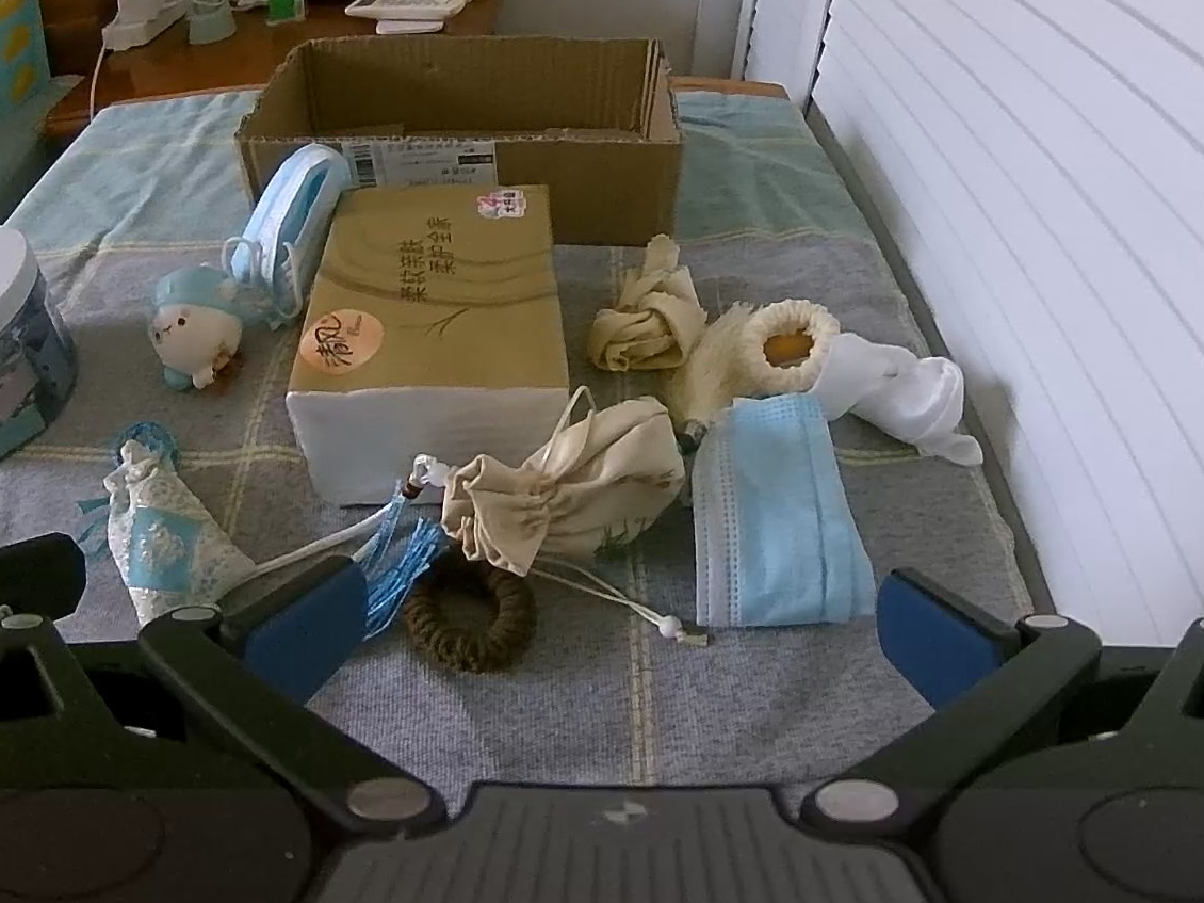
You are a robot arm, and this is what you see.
If a hook dragged the cardboard box at pixel x=394, y=114 horizontally until it lined up with the picture's centre, would it move right or left?
(A) left
(B) right
Answer:
B
If you swept your gaze across the photo from one side edge to the other, which edge, left or right, should you start from to reach the cardboard box at pixel x=394, y=114 as late as possible?
(A) right
(B) left
Answer:
A
